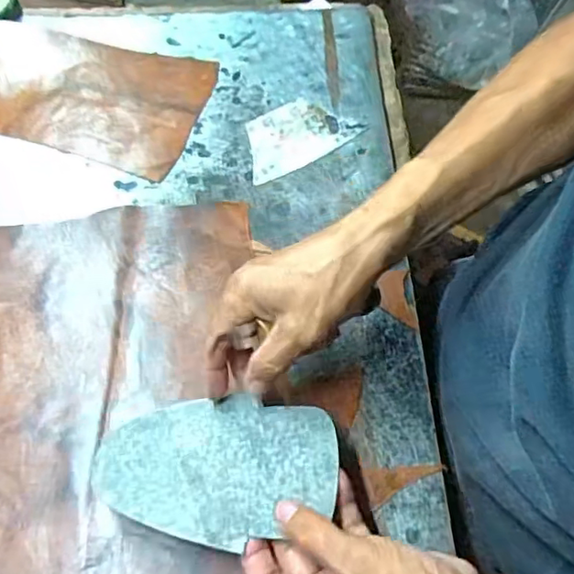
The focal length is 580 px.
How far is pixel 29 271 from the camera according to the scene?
1.532ft

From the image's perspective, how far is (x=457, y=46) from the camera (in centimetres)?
169.5

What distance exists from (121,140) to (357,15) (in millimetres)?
298

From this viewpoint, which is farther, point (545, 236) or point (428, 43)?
point (428, 43)

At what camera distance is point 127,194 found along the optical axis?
20.32 inches

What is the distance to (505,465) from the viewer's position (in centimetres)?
33.3

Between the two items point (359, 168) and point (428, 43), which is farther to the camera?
point (428, 43)

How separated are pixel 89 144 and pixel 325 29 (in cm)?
28.2

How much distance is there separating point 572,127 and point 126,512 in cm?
36.2

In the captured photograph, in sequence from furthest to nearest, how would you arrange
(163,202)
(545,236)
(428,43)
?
(428,43), (163,202), (545,236)

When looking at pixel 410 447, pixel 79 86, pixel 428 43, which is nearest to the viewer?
pixel 410 447

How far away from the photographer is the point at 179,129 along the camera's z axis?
0.562 meters

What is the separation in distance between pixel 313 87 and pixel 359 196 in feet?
0.468

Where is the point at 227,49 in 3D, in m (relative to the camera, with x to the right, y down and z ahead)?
(-0.063, -0.253, 0.607)

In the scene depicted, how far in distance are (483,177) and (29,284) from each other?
350mm

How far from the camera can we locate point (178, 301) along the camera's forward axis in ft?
1.519

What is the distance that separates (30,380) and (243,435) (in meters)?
0.167

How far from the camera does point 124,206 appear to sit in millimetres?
505

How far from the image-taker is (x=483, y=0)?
168.3cm

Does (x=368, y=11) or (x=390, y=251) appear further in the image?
(x=368, y=11)

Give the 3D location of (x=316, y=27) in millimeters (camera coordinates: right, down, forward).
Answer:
(32, -284, 625)

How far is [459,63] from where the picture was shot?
173.1 centimetres

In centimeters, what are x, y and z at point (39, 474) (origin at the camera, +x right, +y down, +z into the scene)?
(-16.6, 12.6, 39.4)
